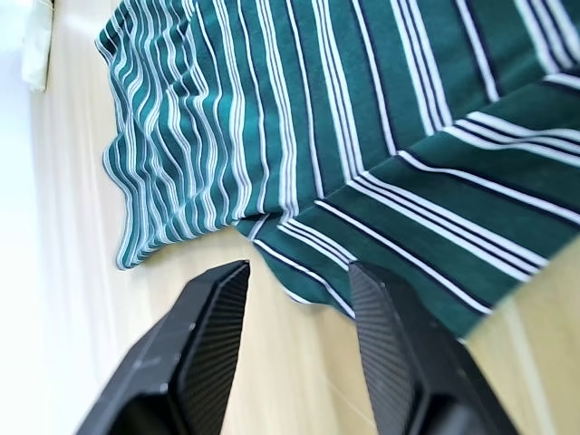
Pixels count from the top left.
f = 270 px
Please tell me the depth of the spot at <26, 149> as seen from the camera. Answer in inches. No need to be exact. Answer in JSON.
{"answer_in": 27}
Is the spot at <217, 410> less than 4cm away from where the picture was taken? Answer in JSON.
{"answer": false}
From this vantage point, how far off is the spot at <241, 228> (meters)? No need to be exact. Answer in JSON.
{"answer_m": 0.17}
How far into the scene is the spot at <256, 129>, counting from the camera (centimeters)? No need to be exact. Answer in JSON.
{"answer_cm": 17}
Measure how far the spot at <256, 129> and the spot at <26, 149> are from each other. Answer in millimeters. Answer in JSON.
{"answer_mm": 860}
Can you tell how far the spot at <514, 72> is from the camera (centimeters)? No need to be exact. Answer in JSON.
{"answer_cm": 10}
